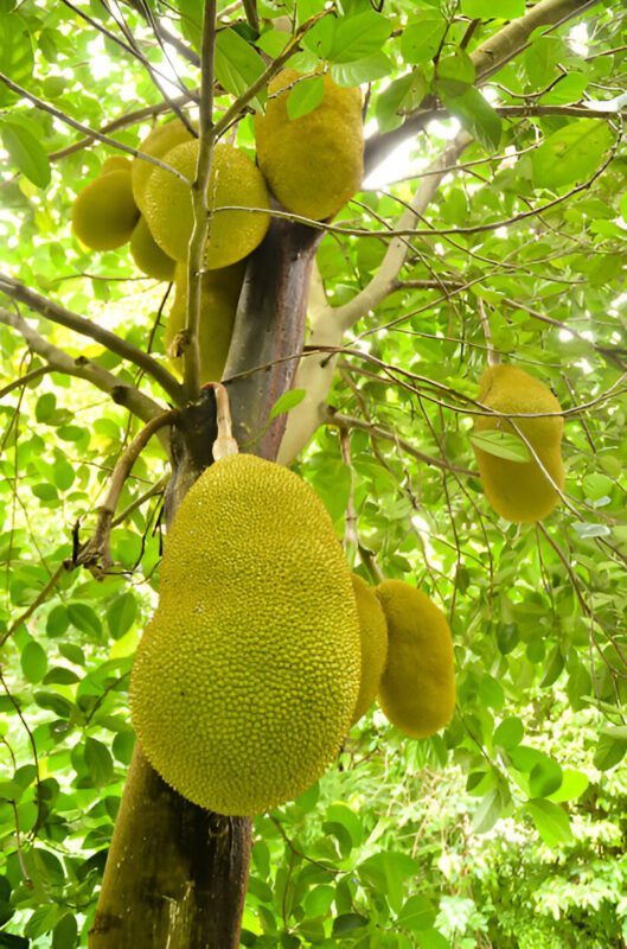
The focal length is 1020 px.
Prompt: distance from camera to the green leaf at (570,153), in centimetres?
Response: ~135.1 cm

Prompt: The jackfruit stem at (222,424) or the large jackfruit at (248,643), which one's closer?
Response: the large jackfruit

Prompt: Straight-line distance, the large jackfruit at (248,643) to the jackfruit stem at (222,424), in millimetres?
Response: ~361 mm

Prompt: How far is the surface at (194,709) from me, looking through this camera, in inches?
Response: ~41.0 in

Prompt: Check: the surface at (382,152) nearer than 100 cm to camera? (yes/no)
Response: no

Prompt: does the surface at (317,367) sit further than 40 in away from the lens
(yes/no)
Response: yes

